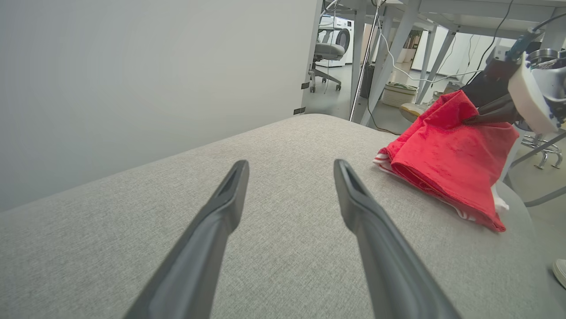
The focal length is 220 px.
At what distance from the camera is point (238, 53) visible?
1.839 ft

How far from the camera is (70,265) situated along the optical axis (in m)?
0.166

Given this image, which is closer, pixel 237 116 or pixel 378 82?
pixel 237 116

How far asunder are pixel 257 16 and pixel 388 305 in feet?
2.086

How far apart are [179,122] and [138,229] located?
38.1 centimetres

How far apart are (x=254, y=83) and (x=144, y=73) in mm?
287

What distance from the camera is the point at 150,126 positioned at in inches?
19.28

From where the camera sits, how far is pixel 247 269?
179 mm

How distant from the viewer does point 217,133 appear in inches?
24.45

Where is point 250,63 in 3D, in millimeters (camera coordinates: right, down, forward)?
(-88, -245, 597)

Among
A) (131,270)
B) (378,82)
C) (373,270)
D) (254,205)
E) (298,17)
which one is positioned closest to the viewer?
(373,270)

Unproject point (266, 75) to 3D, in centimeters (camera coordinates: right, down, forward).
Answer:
(-4.8, -23.1, 65.0)

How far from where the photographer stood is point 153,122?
0.490m

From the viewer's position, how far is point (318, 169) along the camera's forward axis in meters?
0.327

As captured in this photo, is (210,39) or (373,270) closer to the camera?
(373,270)

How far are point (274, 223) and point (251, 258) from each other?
0.046 m

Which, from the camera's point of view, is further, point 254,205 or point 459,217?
point 459,217

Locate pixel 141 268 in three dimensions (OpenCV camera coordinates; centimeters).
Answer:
(-11.4, 9.5, 17.1)

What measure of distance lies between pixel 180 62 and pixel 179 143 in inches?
7.79

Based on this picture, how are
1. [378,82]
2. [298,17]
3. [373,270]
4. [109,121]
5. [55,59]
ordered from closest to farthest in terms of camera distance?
[373,270] → [55,59] → [109,121] → [298,17] → [378,82]

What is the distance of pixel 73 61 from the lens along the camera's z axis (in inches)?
14.02

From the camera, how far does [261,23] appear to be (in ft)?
1.857

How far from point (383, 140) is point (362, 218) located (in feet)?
1.448
